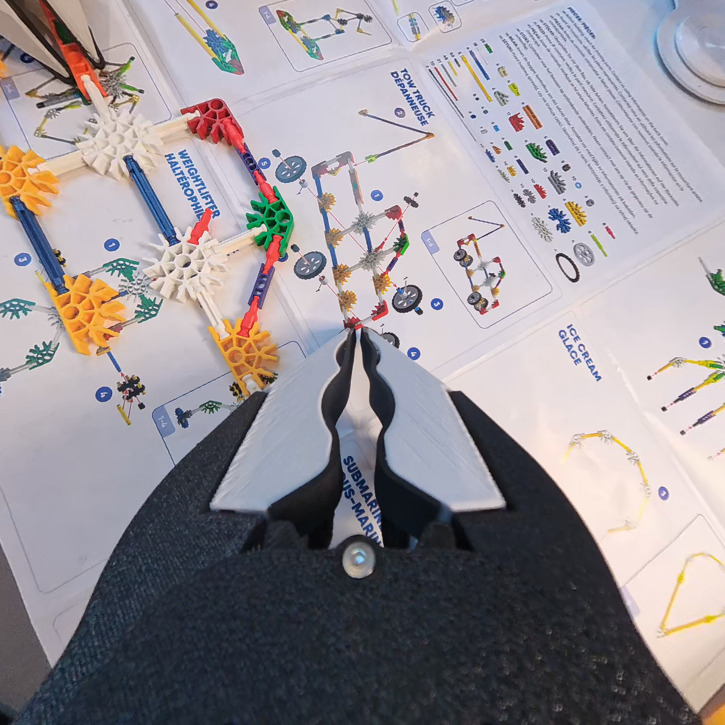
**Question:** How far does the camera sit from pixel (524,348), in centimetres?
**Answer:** 16.6 centimetres

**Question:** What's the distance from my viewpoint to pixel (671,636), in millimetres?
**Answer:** 145 millimetres

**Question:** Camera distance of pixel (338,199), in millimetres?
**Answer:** 170 millimetres

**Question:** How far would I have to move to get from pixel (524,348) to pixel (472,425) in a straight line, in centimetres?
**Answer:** 10.4 centimetres

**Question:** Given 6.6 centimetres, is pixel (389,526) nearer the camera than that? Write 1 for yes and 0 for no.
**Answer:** 0

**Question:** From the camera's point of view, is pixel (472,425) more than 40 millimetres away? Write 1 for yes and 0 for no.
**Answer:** 1

